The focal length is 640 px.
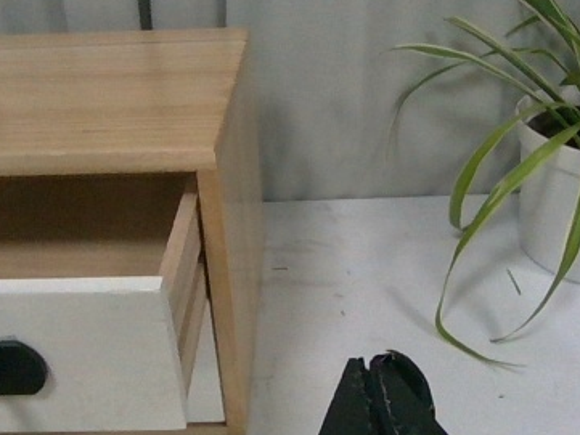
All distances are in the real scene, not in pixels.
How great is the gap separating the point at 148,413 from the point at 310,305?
0.29 m

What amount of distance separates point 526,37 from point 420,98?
0.375 ft

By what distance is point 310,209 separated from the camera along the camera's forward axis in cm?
70.8

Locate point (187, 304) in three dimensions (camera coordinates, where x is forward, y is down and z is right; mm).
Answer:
(305, 41, -49)

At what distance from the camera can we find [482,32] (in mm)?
600

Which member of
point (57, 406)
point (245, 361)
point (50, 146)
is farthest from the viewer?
point (245, 361)

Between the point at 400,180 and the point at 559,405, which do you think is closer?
the point at 559,405

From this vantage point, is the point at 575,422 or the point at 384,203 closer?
the point at 575,422

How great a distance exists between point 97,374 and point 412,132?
0.48 metres

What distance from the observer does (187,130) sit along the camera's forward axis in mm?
343

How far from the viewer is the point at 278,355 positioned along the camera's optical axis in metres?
0.50

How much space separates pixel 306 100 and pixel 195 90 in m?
0.26

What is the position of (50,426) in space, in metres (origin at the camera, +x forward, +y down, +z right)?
(0.279, 0.092, -0.105)

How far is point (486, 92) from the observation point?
64.8 centimetres

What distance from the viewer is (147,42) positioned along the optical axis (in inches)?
20.56

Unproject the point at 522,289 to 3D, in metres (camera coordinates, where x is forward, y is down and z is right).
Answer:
(0.567, 0.064, 0.207)

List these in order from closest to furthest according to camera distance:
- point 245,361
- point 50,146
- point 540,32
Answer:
point 50,146, point 245,361, point 540,32

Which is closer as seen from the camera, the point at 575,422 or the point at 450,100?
the point at 575,422

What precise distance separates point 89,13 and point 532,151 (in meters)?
0.41

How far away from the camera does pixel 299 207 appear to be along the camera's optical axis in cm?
71.3

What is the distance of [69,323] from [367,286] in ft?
1.21

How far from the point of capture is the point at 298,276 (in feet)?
1.96

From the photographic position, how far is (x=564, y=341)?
19.92 inches
